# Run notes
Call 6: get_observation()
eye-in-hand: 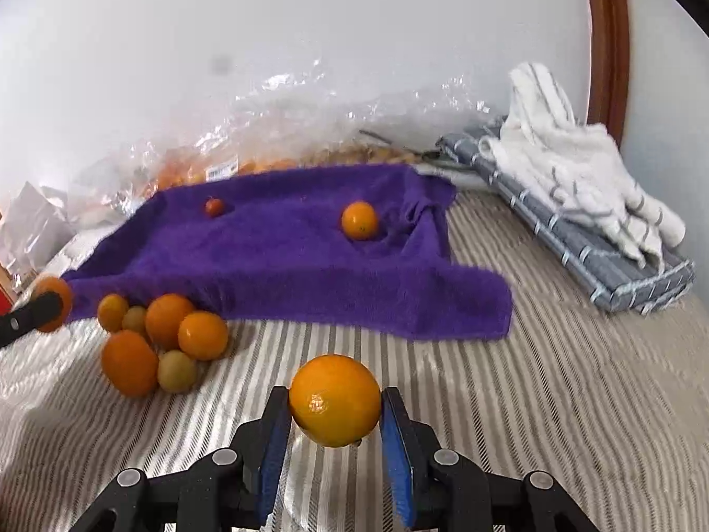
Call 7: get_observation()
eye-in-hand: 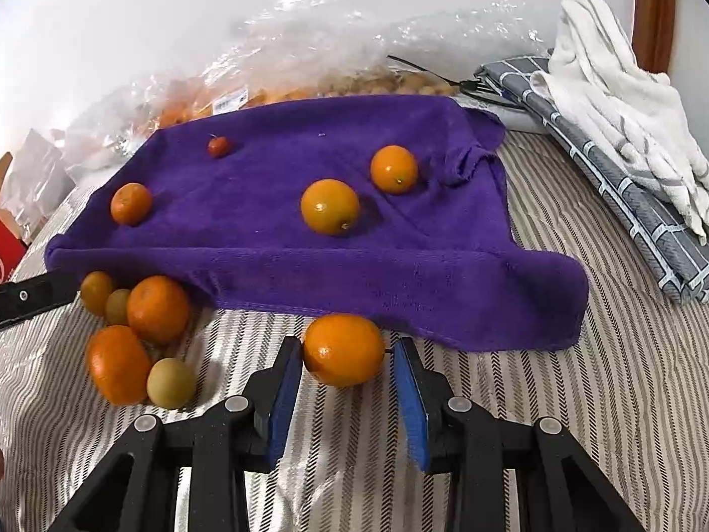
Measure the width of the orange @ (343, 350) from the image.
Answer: The breadth of the orange @ (343, 350) is about 0.03 metres.
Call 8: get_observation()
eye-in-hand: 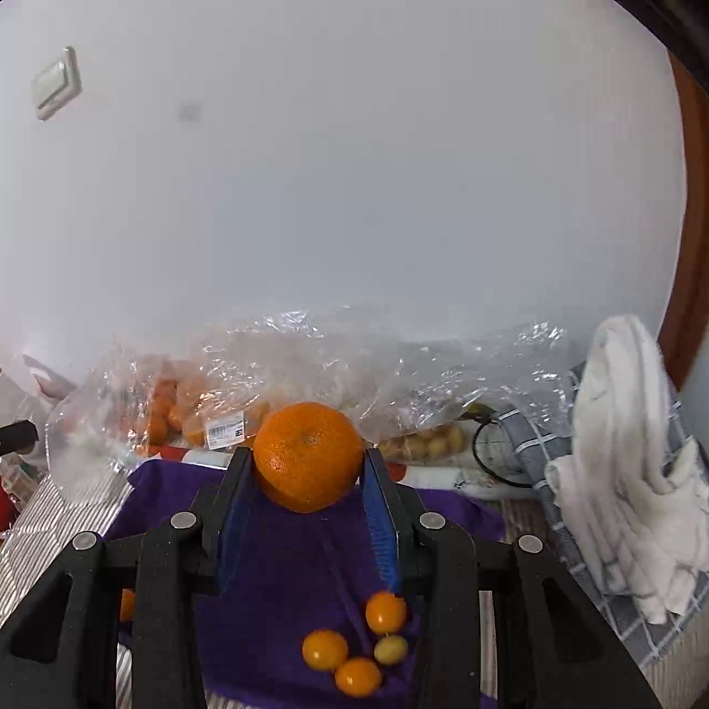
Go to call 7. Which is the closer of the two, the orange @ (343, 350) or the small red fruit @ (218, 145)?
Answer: Between the orange @ (343, 350) and the small red fruit @ (218, 145), the one more in the foreground is the orange.
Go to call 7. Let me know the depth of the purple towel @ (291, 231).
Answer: Seen from the camera, the purple towel @ (291, 231) lies at a depth of 0.19 metres.
